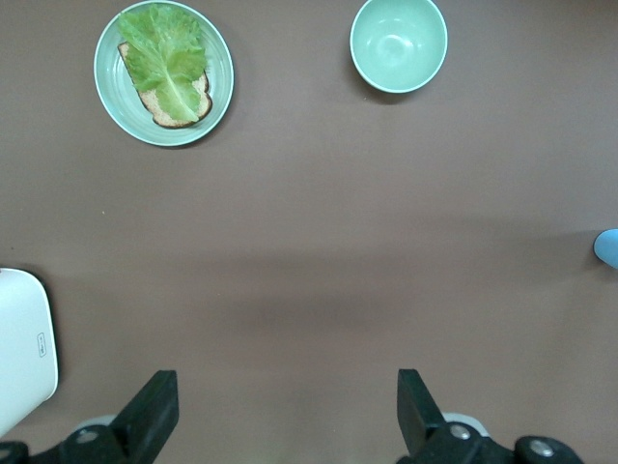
How far away does the point at x=138, y=55 sit from the point where this was shot? Roughly is fine.
Answer: About 53 centimetres
What's the camera depth reading for the point at x=465, y=79? Roughly is fine.
Answer: About 57 centimetres
Depth of the point at x=61, y=377 from the viewer? Roughly is fine.
Answer: About 64 centimetres
Any idea how far the point at x=96, y=273 is from the point at x=449, y=51? Roughly is fine.
Answer: About 66 centimetres
I want to know how far the point at x=449, y=51 is from the camera. Roughly is fine.
Answer: About 56 centimetres
Find the depth of the point at x=96, y=273. Roughly is fine.
Answer: About 61 centimetres
